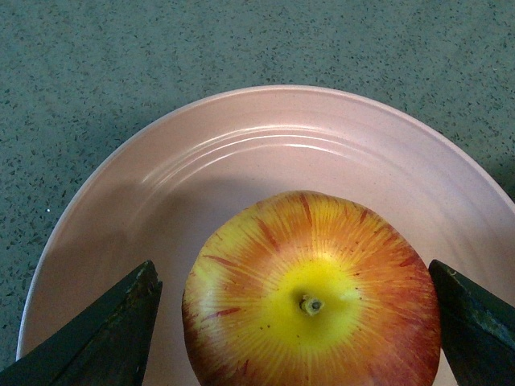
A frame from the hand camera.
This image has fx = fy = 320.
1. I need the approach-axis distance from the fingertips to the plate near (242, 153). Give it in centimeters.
7.1cm more.
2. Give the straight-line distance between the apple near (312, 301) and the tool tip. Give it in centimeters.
Roughly 2.7cm.
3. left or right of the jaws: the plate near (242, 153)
For the plate near (242, 153), it's left.
